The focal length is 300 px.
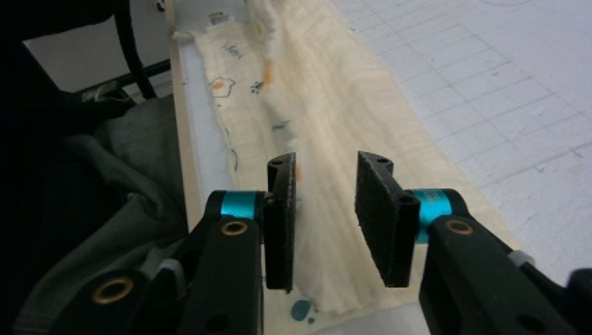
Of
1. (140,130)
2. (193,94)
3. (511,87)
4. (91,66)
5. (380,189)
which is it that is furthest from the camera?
(91,66)

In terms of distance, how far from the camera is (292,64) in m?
0.259

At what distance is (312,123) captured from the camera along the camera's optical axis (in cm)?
21.6

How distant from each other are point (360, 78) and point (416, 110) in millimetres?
51

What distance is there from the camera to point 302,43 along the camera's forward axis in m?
0.274

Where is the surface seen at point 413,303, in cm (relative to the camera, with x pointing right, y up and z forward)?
(5.4, -6.3, 13.9)

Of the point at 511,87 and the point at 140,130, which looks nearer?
the point at 511,87

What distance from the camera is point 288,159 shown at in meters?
0.104

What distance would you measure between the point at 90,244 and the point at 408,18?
35.4cm

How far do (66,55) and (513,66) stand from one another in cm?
190.8

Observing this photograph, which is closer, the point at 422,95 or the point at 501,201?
the point at 501,201

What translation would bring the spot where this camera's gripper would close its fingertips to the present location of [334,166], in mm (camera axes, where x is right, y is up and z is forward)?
(16, 7, 81)

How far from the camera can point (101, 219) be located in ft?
0.995

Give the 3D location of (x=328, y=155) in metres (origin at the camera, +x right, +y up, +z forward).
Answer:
(0.022, 0.007, 0.199)

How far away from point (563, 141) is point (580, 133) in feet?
0.037

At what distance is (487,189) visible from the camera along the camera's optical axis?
167mm

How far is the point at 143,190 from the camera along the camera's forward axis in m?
0.329

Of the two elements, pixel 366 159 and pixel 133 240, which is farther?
pixel 133 240

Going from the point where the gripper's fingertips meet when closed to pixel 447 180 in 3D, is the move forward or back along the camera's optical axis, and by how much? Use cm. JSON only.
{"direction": "forward", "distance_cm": 6.2}

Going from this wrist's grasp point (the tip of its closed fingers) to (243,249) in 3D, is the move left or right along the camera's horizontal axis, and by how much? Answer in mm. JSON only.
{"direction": "left", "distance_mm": 19}

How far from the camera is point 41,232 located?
10.14 inches

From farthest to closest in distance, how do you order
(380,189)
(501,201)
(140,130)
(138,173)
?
(140,130) > (138,173) > (501,201) > (380,189)

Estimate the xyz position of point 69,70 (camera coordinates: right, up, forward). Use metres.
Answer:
(-1.060, 0.452, 1.409)

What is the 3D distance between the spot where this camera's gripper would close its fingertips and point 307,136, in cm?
10.2

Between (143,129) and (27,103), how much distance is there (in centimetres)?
10.8

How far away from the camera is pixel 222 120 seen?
0.244 meters

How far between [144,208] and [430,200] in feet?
1.014
